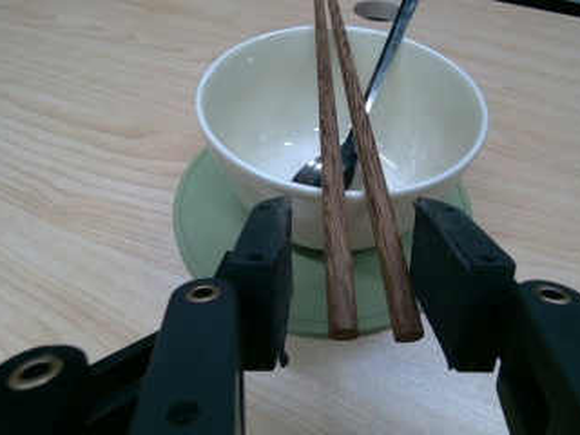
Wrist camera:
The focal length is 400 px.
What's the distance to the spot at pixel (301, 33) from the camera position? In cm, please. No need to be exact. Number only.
20
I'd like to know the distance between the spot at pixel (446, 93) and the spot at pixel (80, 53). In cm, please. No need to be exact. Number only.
29
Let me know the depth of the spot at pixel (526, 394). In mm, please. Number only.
64
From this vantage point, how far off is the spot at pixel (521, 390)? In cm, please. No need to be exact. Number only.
7
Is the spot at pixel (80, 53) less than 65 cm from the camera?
yes
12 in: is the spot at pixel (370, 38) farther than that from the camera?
no
